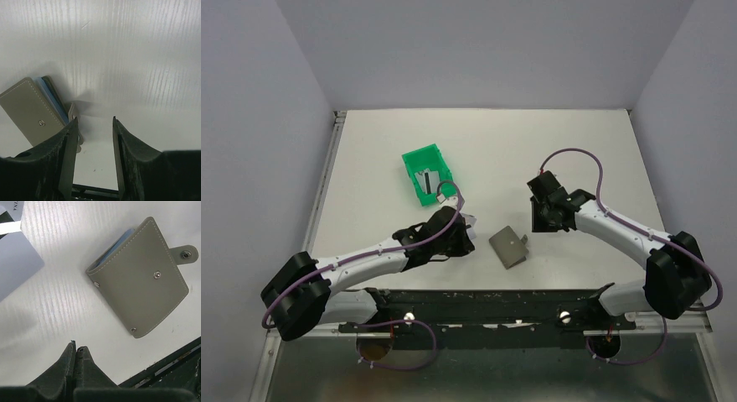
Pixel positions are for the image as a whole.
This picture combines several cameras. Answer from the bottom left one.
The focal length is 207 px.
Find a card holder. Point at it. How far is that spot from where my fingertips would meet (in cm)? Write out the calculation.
Where the fingertips would meet: at (80, 351), depth ~ 14.9 cm
Card holder: at (140, 277), depth ~ 20.9 cm
Ahead = object depth - fingertip depth = 20.9 - 14.9 = 6.0 cm
Right of the fingertips ~ 5.9 cm
Down from the fingertips ~ -6.7 cm
Total distance = sqrt(ahead**2 + right**2 + down**2) = sqrt(6.0**2 + 5.9**2 + (-6.7)**2) = 10.8 cm
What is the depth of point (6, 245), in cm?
16.2
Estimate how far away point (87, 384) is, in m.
0.079
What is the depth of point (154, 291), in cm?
22.3
